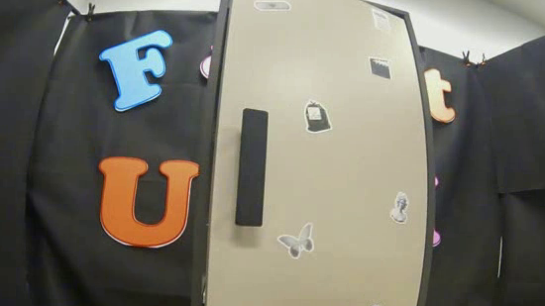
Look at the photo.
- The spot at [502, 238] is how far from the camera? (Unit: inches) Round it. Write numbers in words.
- Thirty-four inches.
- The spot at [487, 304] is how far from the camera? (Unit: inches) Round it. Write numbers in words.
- Thirty-two inches.
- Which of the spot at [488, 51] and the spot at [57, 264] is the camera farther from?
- The spot at [488, 51].
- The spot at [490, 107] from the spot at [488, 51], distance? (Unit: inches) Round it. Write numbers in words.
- Nineteen inches.
